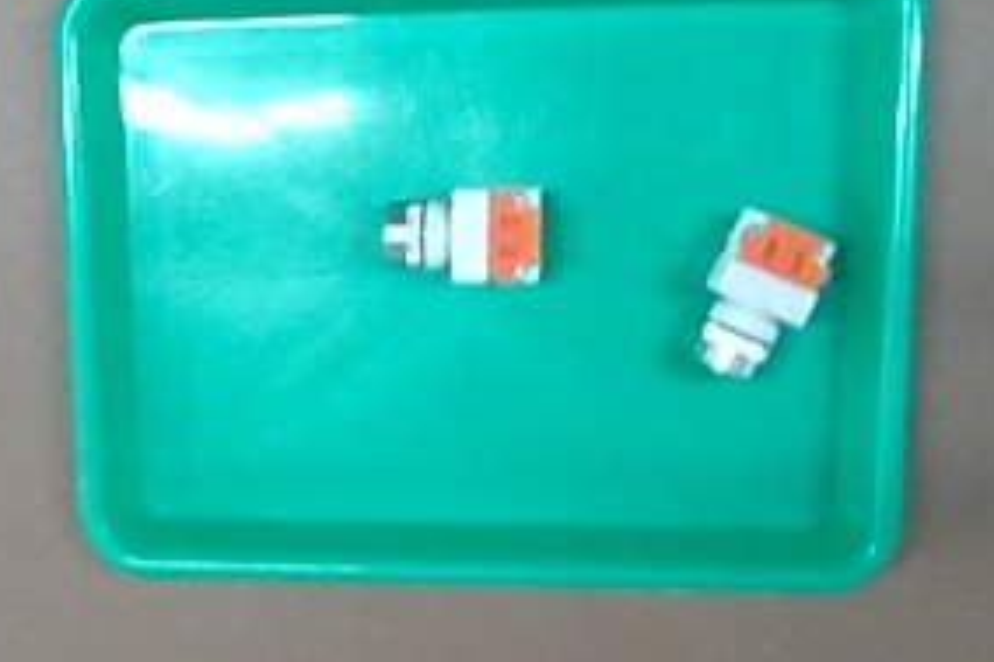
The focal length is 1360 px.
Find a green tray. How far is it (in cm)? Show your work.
Pixel: (299, 408)
Edges: (68, 262), (911, 262)
Size in the image = 911 - 68 = 843 px
Physical size ≈ 33.5 cm
Depth = focal length · physical size / size in the image = 1360 · 33.5 / 843 = 54.0 cm
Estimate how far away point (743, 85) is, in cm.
53.6
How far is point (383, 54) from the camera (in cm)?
55.3
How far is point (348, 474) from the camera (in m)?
0.59
